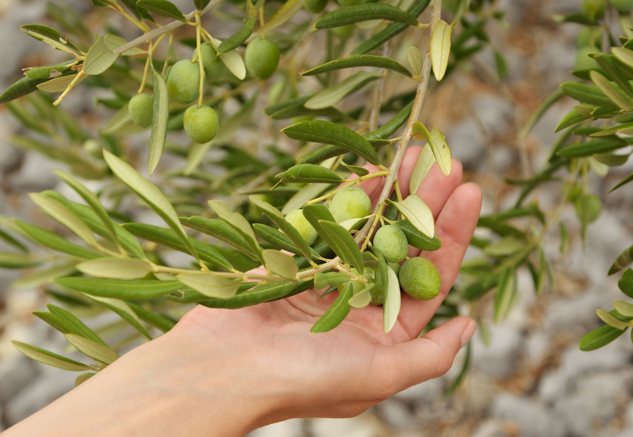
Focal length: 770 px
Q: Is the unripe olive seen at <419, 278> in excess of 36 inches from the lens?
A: No
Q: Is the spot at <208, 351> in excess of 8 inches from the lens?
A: Yes
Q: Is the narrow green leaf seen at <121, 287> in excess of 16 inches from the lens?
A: No
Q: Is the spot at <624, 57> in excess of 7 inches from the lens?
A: Yes
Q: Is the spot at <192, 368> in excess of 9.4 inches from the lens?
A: Yes
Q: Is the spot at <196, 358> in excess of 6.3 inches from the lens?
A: Yes
